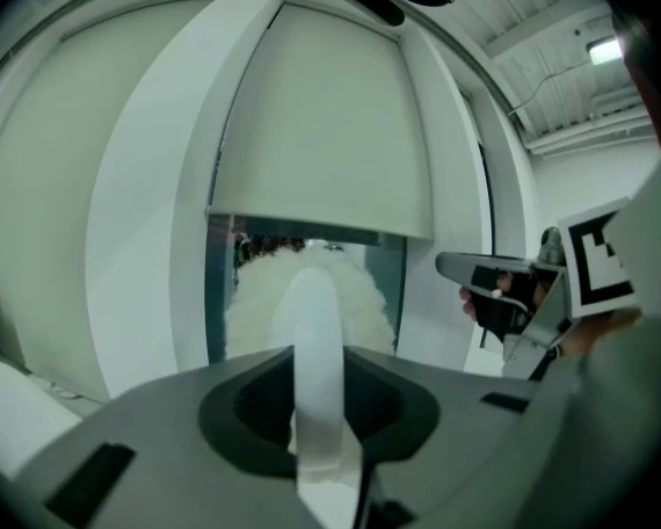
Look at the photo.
the surface at (217, 151) z-depth = 13.3 inches.
distance between the surface at (180, 142) and the surface at (399, 188) = 24.8 inches.
closer: the surface at (191, 211) or the surface at (180, 142) = The surface at (180, 142).
straight-line distance the surface at (408, 240) to the surface at (191, 211) = 31.9 inches.
